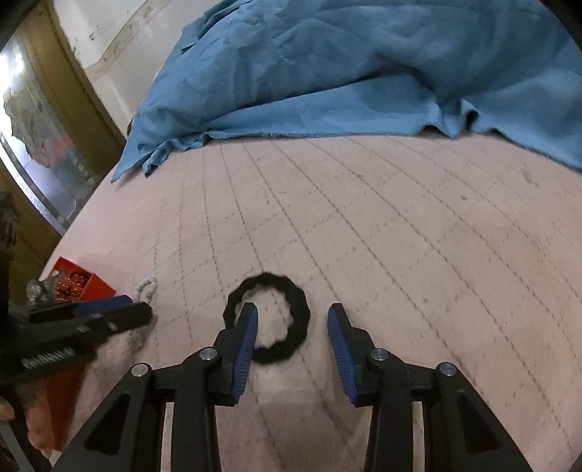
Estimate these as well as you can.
Depth estimate for point x=469, y=122, please. [mm]
Answer:
about 188 millimetres
Find the real distance, not the image one, between point x=142, y=170 and point x=107, y=261. [mm]
Answer:
about 281 millimetres
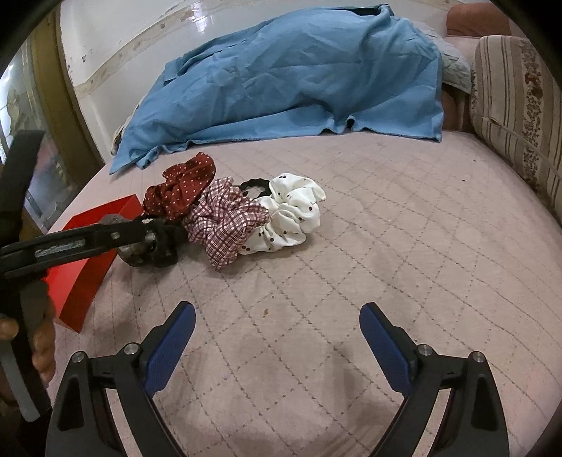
Depth estimate for point x=156, y=129, please. [mm]
Answer:
about 497 millimetres
Find the real distance, not the image one, between point x=417, y=277 and point x=101, y=277. [mm]
Answer:
about 352 millimetres
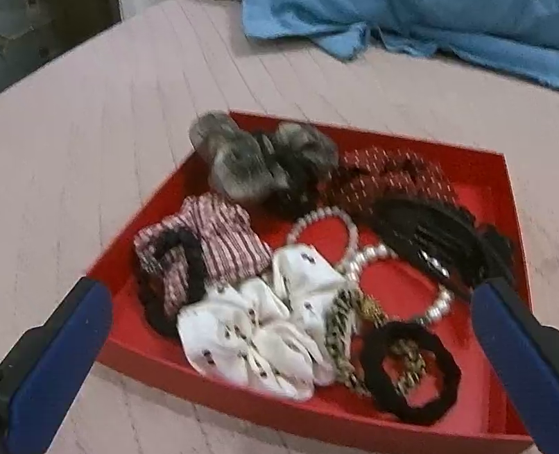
Depth estimate for point x=299, y=135, please. [mm]
Answer:
about 303 millimetres
Find the real distance, not the image one, between point x=139, y=326 and point x=301, y=30. [mm]
Answer:
about 485 millimetres
